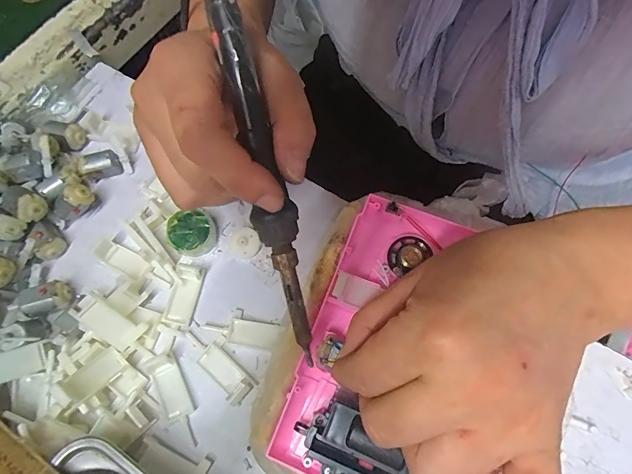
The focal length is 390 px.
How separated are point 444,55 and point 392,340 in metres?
0.169

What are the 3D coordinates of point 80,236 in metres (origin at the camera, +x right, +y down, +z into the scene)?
(-0.177, -0.001, 0.291)

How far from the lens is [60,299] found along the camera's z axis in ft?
0.856

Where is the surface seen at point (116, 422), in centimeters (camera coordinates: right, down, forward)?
(-12.1, 11.3, 23.5)

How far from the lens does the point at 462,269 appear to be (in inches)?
6.22

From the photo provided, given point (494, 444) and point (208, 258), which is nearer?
point (494, 444)

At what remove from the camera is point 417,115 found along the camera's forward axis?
262 millimetres

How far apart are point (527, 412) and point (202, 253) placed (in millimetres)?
222

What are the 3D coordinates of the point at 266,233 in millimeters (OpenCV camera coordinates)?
(-23, -2, 182)

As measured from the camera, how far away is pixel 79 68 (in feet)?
1.140

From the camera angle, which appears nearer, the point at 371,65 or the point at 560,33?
the point at 560,33

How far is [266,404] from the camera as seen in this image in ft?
0.707

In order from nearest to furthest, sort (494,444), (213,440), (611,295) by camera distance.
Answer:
1. (494,444)
2. (611,295)
3. (213,440)

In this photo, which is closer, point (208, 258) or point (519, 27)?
point (519, 27)

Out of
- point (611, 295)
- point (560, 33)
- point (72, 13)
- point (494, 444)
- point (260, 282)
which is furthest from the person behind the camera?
point (72, 13)

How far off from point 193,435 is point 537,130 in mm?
282

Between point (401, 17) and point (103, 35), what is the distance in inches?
11.21

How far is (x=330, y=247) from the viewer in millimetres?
241

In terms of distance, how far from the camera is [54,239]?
276 mm

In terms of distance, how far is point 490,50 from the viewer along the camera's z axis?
0.210 metres

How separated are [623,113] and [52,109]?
0.402 metres

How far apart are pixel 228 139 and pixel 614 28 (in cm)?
17.9

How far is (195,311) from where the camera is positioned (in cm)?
26.9
